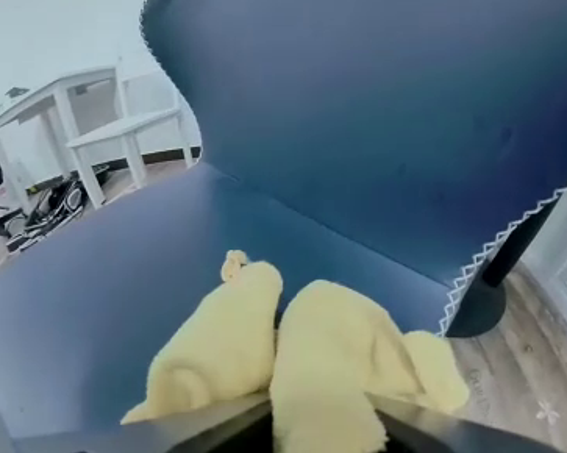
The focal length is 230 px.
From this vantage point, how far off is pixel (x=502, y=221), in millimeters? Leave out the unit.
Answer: 95
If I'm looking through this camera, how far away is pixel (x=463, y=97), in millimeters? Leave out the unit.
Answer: 85
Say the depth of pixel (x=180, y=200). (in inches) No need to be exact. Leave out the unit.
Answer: 11
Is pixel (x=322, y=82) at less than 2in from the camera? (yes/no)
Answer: no
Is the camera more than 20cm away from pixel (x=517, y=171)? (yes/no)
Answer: no
